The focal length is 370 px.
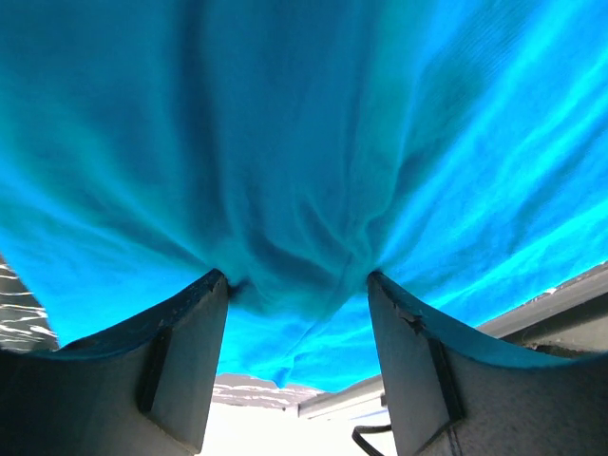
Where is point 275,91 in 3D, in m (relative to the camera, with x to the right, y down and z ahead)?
(-0.007, -0.032, 0.084)

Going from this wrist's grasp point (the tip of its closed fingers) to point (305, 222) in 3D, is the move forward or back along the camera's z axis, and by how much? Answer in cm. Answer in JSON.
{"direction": "back", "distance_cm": 3.0}

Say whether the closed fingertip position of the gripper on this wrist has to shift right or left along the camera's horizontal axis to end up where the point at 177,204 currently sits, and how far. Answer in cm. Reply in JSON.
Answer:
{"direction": "left", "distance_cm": 3.7}

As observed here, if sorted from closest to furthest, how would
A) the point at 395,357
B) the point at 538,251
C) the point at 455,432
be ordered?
the point at 455,432, the point at 395,357, the point at 538,251

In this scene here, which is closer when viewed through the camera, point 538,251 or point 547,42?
point 547,42

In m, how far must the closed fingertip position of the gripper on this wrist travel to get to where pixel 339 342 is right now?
0.063

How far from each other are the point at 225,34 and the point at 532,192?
9.6 centimetres

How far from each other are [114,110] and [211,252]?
5.9 cm

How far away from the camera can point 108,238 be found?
124mm

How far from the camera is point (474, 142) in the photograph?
0.315 feet

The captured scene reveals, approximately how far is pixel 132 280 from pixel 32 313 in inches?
3.97

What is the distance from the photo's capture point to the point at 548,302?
0.593 ft

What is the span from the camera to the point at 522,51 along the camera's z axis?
0.250ft

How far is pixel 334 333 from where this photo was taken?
0.181 meters

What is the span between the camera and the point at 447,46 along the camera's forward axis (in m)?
0.075

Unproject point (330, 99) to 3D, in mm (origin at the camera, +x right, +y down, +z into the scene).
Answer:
(6, -31, 85)

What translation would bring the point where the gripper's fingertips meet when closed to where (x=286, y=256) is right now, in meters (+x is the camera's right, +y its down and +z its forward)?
(-0.005, -0.010, -0.015)

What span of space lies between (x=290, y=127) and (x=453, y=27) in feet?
0.135

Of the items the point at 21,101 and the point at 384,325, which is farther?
the point at 384,325

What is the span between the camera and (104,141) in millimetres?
93

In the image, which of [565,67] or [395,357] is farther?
[395,357]

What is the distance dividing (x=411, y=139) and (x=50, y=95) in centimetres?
8.5

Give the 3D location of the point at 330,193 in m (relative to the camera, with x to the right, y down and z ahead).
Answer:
(0.007, -0.011, 0.109)

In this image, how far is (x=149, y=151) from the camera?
96mm

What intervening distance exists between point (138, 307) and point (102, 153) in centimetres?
9.0

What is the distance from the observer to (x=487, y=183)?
109mm

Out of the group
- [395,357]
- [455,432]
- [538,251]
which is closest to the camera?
[455,432]
